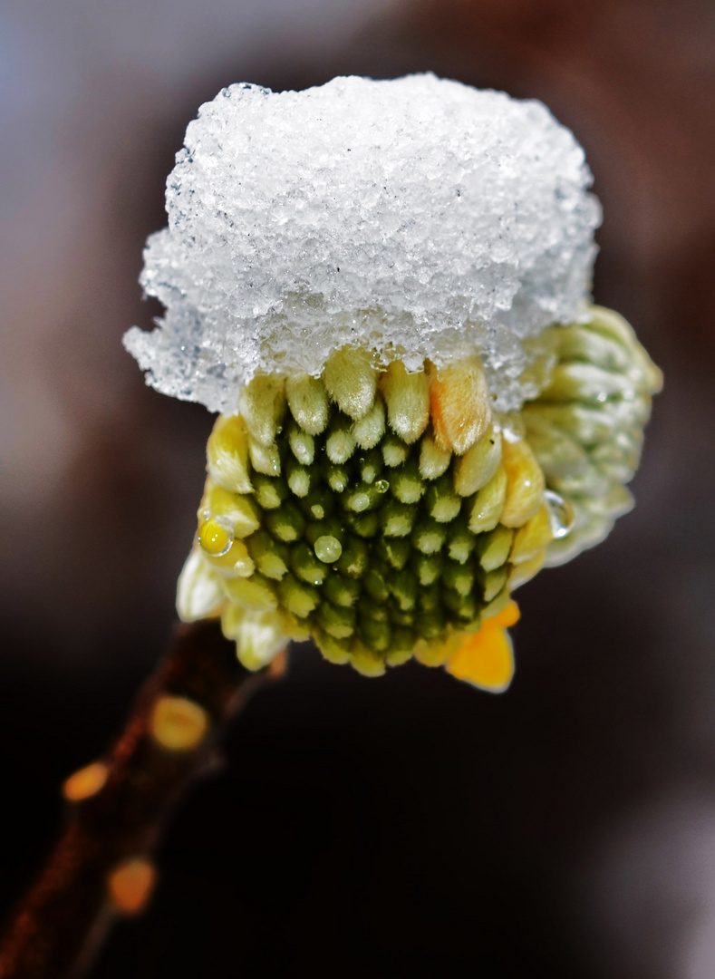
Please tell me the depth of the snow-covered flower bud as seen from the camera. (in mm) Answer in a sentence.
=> It's roughly 74 mm from the lens.
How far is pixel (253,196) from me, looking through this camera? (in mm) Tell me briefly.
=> Somewhere near 70 mm.
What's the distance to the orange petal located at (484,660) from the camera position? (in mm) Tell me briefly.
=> Depth: 88 mm.
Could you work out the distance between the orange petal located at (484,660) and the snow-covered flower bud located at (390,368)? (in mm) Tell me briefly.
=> Looks like 28 mm.
